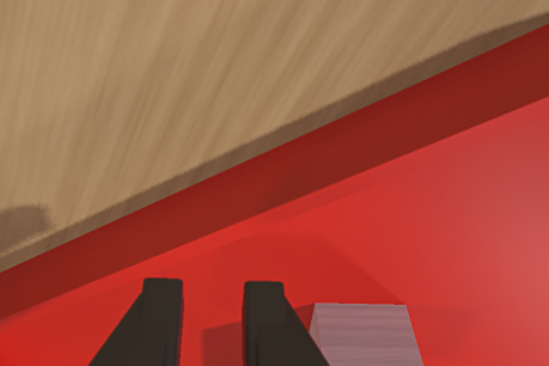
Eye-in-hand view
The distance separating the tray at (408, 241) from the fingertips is 0.08 m.
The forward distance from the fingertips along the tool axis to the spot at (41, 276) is 0.04 m.
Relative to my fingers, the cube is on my right.
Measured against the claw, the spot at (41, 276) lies left.
